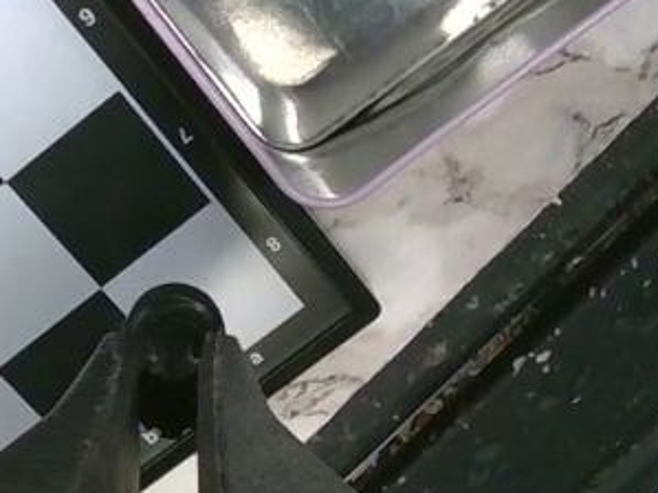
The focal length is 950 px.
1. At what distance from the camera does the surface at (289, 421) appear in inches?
9.7 inches
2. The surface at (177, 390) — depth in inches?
5.2 inches
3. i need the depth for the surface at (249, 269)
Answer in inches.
8.4 inches
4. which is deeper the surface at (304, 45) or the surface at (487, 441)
The surface at (487, 441)
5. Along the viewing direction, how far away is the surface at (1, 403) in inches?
8.4 inches
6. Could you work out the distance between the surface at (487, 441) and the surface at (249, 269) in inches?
3.5 inches
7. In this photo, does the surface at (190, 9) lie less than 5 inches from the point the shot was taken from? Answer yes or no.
No
